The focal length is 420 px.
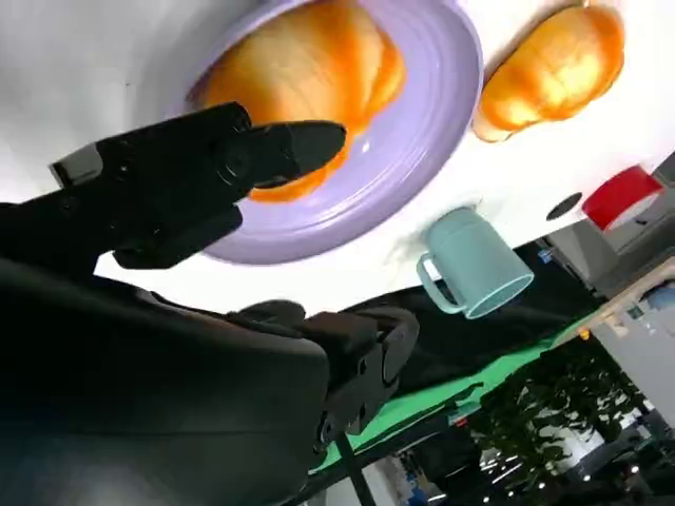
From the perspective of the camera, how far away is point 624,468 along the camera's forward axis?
4476mm

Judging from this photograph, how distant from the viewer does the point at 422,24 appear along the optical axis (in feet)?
0.677

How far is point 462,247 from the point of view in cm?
41.1

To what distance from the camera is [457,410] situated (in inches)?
53.55

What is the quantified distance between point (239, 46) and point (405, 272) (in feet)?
1.221

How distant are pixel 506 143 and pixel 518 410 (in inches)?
176.06

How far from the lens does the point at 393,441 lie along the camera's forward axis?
1123 mm

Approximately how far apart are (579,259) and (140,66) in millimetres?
2353

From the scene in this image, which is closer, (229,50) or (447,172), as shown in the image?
(229,50)

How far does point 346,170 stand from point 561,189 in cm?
36.5

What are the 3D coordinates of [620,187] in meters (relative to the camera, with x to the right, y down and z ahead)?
(0.395, -0.098, 0.572)

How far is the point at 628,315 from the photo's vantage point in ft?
7.347

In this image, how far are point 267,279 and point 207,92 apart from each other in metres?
0.208

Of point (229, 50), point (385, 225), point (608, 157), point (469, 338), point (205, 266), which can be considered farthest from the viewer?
point (469, 338)

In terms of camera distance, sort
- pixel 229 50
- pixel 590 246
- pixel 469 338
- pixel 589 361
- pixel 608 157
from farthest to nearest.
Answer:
pixel 589 361, pixel 590 246, pixel 469 338, pixel 608 157, pixel 229 50

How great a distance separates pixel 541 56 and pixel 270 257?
21.4cm

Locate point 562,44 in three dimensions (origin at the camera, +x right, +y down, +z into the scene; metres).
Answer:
(0.137, -0.129, 0.249)

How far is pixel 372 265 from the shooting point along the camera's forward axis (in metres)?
0.439

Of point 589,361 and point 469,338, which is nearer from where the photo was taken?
point 469,338

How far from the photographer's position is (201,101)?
0.178 m

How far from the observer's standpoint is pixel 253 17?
5.94 inches

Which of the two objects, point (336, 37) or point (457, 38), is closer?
point (336, 37)

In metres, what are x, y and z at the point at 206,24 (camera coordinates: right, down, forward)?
(-0.055, -0.098, 0.172)
